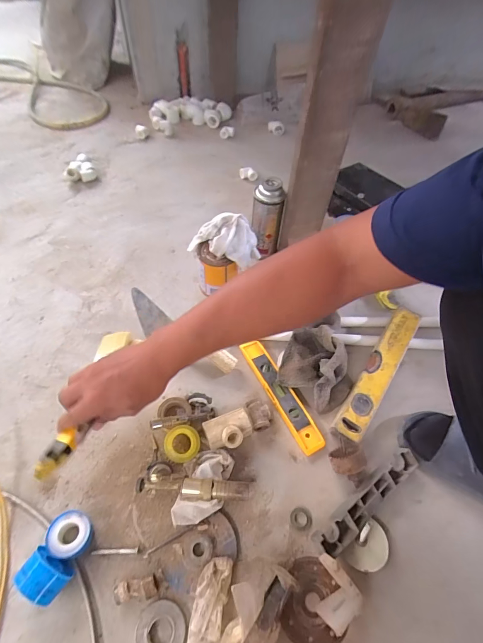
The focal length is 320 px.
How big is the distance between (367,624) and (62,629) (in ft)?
1.209

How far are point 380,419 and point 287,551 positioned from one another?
261mm

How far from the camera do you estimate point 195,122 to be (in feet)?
4.339

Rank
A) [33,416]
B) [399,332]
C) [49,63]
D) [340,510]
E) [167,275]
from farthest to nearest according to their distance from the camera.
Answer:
[49,63]
[167,275]
[399,332]
[33,416]
[340,510]

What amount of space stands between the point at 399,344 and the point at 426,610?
384 millimetres

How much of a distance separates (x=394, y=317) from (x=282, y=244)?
282mm

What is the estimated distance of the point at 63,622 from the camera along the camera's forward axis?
393mm

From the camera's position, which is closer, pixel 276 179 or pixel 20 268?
pixel 276 179

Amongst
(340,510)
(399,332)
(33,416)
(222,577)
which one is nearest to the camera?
(222,577)

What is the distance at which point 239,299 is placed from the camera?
0.356m

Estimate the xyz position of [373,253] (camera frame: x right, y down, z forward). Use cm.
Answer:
(12.7, -6.5, 31.1)

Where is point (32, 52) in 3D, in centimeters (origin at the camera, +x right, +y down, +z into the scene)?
(-119.7, -154.3, 185.7)

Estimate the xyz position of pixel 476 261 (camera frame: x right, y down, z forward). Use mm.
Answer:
(162, -41, 223)

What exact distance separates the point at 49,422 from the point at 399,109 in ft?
5.167

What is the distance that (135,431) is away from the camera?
52.8 cm

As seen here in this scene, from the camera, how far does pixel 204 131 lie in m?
1.268

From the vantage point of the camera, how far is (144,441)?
1.701 feet

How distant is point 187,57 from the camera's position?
1433 millimetres

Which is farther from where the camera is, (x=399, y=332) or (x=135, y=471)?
(x=399, y=332)

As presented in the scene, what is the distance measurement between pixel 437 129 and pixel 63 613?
159.3cm

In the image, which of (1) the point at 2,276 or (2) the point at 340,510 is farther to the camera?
(1) the point at 2,276

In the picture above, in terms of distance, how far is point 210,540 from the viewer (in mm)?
437

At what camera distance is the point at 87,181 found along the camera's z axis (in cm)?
100.2
